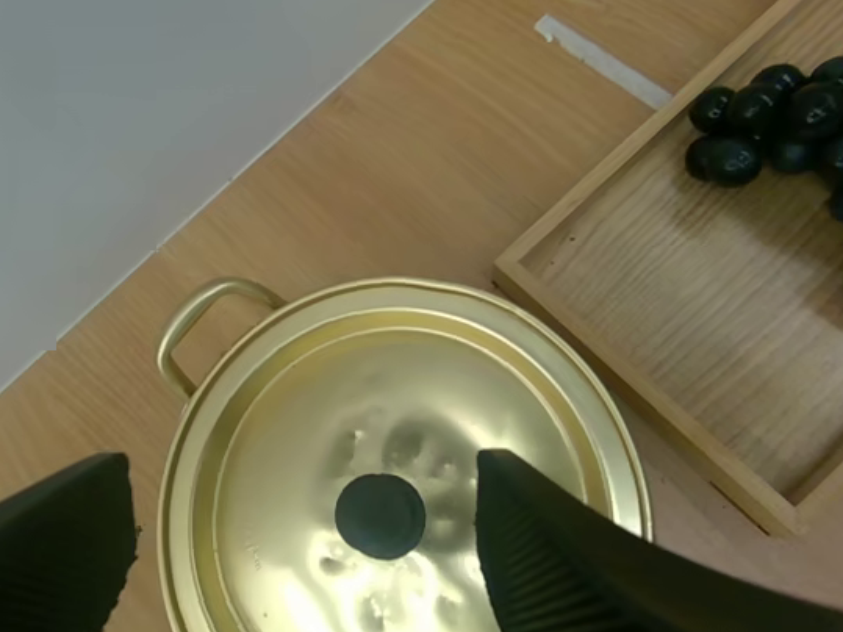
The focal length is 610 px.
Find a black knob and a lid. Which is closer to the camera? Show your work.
Black knob: at (379, 517), depth: about 18.4 cm
Lid: at (327, 420), depth: about 22.0 cm
Comparison: 18.4 < 22.0
Answer: black knob
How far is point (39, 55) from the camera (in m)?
0.226
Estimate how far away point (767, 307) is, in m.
0.265
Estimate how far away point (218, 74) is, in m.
0.290
